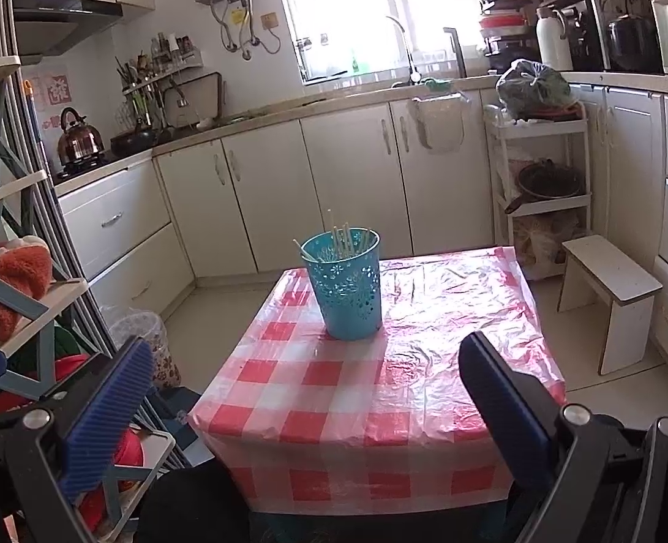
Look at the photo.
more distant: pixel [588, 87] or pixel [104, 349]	pixel [588, 87]
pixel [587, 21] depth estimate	99.8 centimetres
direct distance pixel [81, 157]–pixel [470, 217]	178.4 centimetres
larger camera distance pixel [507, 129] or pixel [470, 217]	pixel [470, 217]
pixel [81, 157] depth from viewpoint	140.1 centimetres
